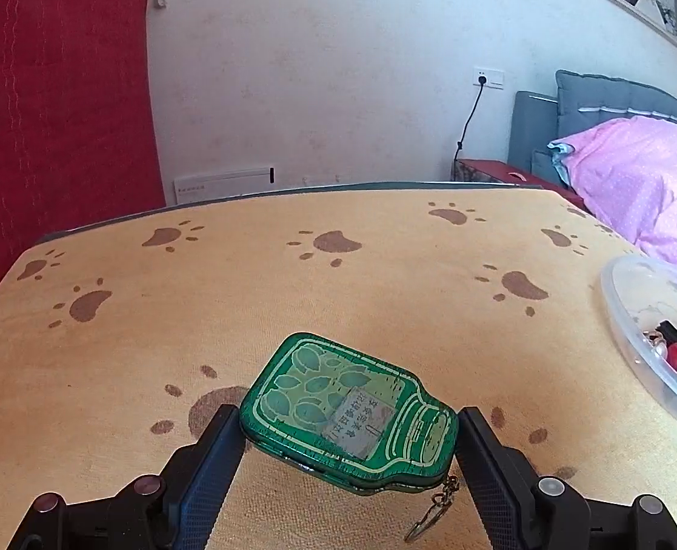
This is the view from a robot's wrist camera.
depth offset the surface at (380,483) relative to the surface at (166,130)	-46.6 inches
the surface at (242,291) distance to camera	10.7 inches
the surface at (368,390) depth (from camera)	4.4 inches
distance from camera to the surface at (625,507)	2.2 inches
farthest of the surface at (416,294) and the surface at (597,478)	the surface at (416,294)
